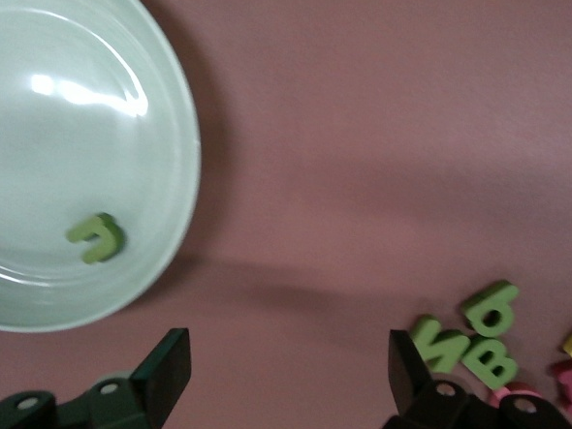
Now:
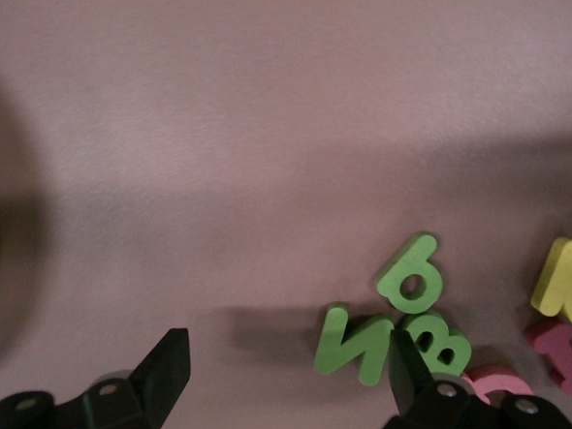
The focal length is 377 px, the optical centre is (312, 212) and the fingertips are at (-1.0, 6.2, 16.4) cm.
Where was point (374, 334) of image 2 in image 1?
[455, 344]
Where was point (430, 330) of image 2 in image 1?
[493, 351]
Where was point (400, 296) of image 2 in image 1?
[480, 322]
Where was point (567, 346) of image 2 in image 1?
out of view
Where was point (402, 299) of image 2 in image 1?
[481, 325]
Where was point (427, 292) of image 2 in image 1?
[500, 324]
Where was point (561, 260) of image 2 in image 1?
out of view
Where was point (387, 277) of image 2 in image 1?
[475, 306]
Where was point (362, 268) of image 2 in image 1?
[454, 295]
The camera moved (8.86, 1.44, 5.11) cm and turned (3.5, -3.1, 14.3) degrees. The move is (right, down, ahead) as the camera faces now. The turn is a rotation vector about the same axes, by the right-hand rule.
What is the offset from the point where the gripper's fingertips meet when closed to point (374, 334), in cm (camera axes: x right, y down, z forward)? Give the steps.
Same point in image 1: (455, 344)
Lens distortion: small
Without the rotation = (455, 344) rotated by (-3.5, 3.1, -14.3) degrees = (515, 330)
Parallax in x = 515 - 374 = 141 px
Pixels from centre = 515 - 312 = 203 px
Depth = (focal length * move right - pixels from centre * move ahead) / parallax = (377 * 8.86 - 203 * 5.11) / 141 = (3340.22 - 1037.33) / 141 = 2302.89 / 141 = 16.3 cm
Right of the camera = (x - centre x) * depth / focal length = (374 - 312) * 16.3 / 377 = 2.7 cm
Down from the camera = (y - centre y) * depth / focal length = (334 - 212) * 16.3 / 377 = 5.3 cm
From the fingertips = (right, down, depth) - fingertips = (2.7, 5.3, 16.3) - (-1.0, 6.2, 16.4) = (3.7, -0.9, -0.1) cm
Is that point where the fingertips would close? maybe
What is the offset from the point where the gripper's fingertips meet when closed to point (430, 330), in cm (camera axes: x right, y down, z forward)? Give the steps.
Same point in image 1: (493, 351)
Lens distortion: small
Without the rotation = (493, 351) rotated by (-3.5, 3.1, -14.3) degrees = (556, 328)
Parallax in x = 556 - 430 = 126 px
Pixels from centre = 556 - 312 = 244 px
Depth = (focal length * move right - pixels from centre * move ahead) / parallax = (377 * 8.86 - 244 * 5.11) / 126 = (3340.22 - 1246.84) / 126 = 2093.38 / 126 = 16.6 cm
Right of the camera = (x - centre x) * depth / focal length = (430 - 312) * 16.6 / 377 = 5.2 cm
Down from the camera = (y - centre y) * depth / focal length = (330 - 212) * 16.6 / 377 = 5.2 cm
From the fingertips = (right, down, depth) - fingertips = (5.2, 5.2, 16.6) - (-1.0, 6.2, 16.4) = (6.2, -1.0, 0.2) cm
Is that point where the fingertips would close? no
